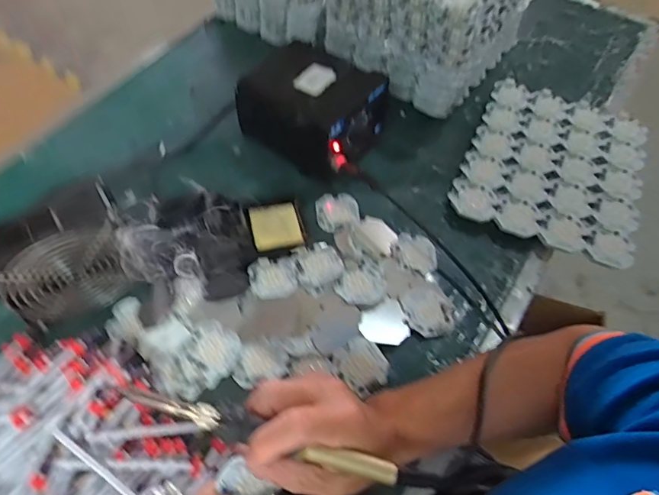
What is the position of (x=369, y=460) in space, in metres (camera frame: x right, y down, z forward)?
(0.025, 0.133, 0.295)

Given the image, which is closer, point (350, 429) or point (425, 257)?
point (350, 429)

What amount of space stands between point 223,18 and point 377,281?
49.1 cm

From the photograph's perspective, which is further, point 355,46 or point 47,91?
point 47,91

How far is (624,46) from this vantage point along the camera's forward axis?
0.73 meters

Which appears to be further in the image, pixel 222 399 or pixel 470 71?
pixel 470 71

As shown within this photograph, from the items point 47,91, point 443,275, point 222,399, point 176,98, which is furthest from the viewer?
point 47,91

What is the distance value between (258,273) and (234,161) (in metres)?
0.17

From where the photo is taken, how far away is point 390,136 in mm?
594

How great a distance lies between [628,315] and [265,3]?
1.34m

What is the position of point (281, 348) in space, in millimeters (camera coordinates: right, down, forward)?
(-46, 95, 437)

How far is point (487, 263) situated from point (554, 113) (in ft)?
0.81

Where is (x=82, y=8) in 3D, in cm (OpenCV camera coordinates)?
(-96.3, -93.3, 177.8)

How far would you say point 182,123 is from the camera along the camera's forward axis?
0.59 meters

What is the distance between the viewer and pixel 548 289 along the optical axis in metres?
1.40

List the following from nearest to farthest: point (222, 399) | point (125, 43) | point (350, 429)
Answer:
point (350, 429)
point (222, 399)
point (125, 43)

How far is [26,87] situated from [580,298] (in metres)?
1.97

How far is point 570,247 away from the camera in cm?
50.7

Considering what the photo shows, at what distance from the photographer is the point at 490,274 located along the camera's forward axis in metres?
0.51

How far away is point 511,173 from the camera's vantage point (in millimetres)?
557

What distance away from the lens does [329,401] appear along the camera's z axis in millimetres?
295

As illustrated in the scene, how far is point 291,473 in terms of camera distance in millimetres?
286

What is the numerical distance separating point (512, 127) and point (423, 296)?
262 millimetres
